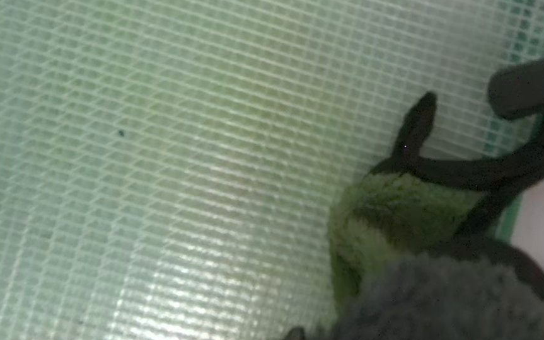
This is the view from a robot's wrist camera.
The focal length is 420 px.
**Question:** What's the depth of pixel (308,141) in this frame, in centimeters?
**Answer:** 11.5 centimeters, roughly.

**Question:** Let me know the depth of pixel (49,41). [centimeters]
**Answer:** Estimated at 12.5 centimeters.

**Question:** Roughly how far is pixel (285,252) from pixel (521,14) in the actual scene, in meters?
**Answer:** It comes to 0.088 meters.

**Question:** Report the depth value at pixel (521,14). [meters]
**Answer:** About 0.100 meters.

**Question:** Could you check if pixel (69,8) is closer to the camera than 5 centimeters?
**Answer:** No

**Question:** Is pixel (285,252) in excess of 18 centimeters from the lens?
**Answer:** No

